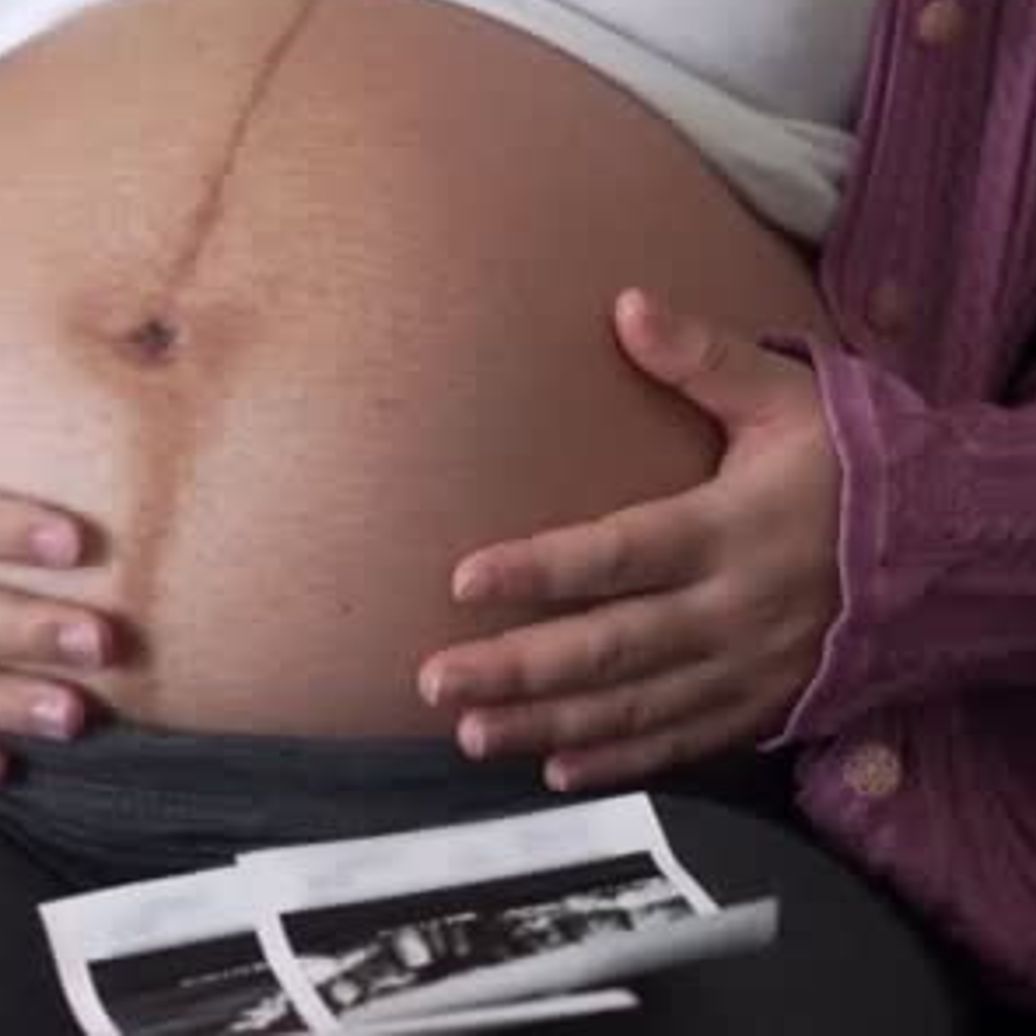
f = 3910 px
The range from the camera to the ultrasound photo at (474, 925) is 36.2 inches.
